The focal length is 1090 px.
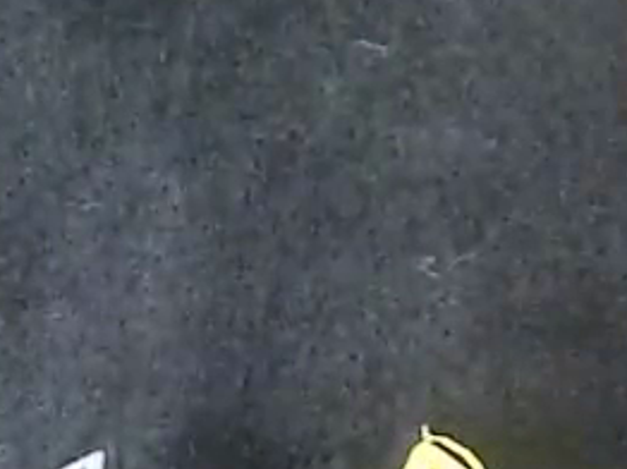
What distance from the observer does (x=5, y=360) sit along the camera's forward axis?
0.138 metres

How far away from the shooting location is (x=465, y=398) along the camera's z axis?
138 millimetres

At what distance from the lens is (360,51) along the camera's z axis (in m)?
0.145

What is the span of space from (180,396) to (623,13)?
74 millimetres

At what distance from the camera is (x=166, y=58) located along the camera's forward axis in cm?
14.5

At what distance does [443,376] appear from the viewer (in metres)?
0.139

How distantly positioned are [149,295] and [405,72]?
4.4cm

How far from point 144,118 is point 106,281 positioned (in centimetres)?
2.2

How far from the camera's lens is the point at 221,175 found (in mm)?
142

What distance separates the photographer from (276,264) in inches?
5.54

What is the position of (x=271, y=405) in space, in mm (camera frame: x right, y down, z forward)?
(-5, 22, 138)

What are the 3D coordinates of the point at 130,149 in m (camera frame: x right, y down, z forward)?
(-0.024, -0.011, 0.143)

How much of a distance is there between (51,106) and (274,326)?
1.65 inches

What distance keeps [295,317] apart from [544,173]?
36 millimetres

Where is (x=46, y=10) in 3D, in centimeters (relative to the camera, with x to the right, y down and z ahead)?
(-3.6, -3.0, 14.6)

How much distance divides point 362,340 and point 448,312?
0.037 feet

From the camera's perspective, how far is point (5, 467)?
0.136m

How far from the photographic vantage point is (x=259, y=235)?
5.56 inches
